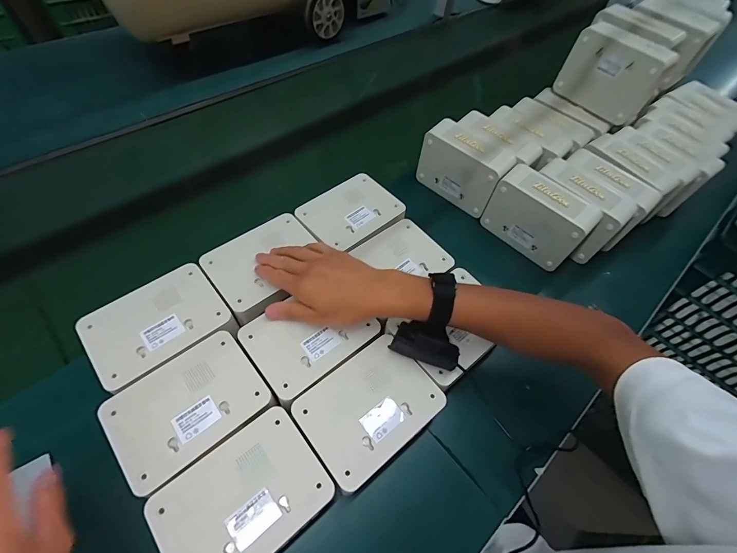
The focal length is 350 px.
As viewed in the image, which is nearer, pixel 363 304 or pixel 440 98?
pixel 363 304

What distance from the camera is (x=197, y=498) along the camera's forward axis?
312 millimetres

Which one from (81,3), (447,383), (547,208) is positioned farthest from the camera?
(81,3)

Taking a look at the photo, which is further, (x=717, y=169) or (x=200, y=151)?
(x=200, y=151)

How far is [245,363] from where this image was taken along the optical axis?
0.38 metres

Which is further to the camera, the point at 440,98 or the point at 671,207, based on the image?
the point at 440,98

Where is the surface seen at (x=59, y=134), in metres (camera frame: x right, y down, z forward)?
(-0.525, -0.241, 0.598)

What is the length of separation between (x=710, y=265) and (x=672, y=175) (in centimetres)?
18.4

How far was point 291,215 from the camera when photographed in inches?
19.40

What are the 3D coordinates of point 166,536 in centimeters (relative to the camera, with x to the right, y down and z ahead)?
(-17.0, 21.8, 29.5)

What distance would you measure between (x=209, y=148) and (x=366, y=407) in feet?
2.18

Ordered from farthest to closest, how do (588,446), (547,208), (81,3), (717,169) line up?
(81,3) → (588,446) → (717,169) → (547,208)

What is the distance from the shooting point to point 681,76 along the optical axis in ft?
2.16

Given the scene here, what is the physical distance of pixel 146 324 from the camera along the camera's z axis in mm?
391

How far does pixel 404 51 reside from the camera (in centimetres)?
98.4

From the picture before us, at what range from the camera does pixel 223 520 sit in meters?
0.31

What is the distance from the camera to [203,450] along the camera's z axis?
0.33 m

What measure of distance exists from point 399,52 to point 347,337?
91.4 cm

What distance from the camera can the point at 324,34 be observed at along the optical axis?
2.757ft

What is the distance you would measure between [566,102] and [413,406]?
57.1 cm

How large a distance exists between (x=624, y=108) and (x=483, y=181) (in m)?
0.27

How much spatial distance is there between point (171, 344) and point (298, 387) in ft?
0.48

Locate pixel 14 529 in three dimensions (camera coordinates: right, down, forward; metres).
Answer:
(-0.244, 0.174, 0.242)
